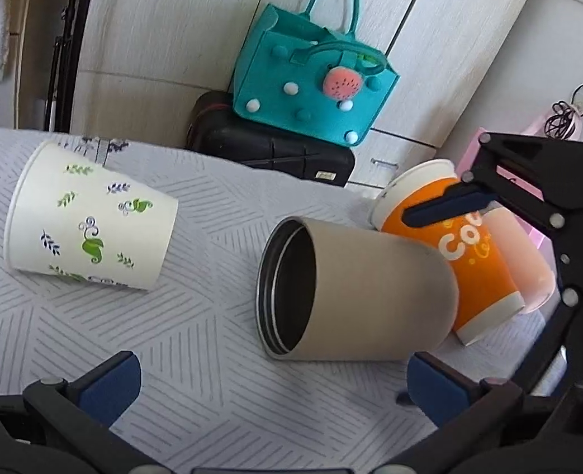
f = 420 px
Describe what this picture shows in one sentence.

Several cups lie on their sides on a grey surface in front of a black gripper, with a teal bag with handles behind them.

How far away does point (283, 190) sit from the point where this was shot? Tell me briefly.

The depth is 35.7 centimeters.

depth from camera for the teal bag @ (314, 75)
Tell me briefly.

The teal bag @ (314, 75) sits about 73.7 centimeters away.

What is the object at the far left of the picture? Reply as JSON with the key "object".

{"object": "white cup with a green leaf print"}

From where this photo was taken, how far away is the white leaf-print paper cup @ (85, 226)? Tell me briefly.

Maybe 17.5 centimeters.

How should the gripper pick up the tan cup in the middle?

Grip its sides gently, without squeezing hard.

